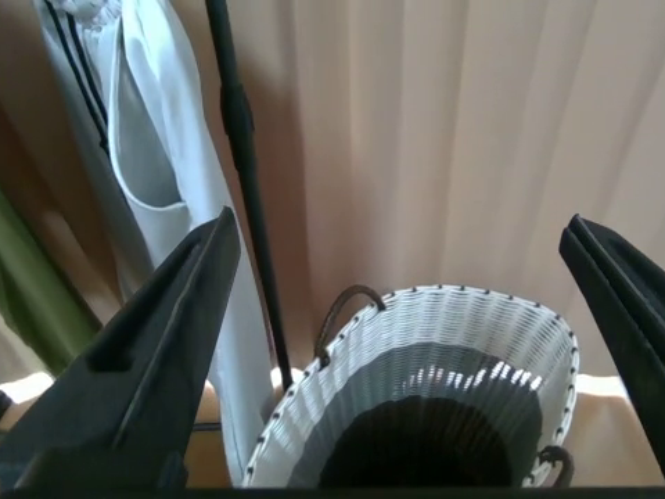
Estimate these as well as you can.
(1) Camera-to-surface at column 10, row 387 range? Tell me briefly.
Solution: Maybe 1092 millimeters.
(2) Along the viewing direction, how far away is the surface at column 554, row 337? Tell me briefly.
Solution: Its depth is about 638 millimeters.
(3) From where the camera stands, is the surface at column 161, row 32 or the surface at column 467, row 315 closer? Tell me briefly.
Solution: The surface at column 161, row 32 sits closer.
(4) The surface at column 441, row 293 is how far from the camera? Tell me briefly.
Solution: Approximately 672 millimeters.
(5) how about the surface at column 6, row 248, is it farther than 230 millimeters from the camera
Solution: Yes
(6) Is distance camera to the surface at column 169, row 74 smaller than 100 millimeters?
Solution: No
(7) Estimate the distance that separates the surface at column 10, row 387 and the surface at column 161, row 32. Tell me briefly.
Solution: Somewhere around 1109 millimeters.
